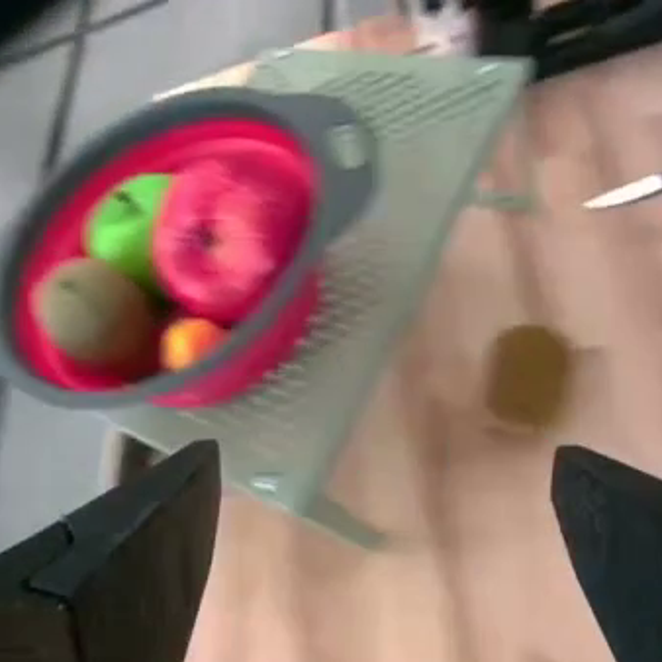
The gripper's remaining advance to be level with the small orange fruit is 184 millimeters.
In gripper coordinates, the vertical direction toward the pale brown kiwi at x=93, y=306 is down.
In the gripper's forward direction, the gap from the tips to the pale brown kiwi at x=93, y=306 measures 197 millimeters.
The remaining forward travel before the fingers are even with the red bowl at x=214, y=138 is 299 millimeters.
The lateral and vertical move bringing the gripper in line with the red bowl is 80 millimeters left and 50 millimeters up.
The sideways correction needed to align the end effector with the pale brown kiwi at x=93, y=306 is 125 millimeters left.
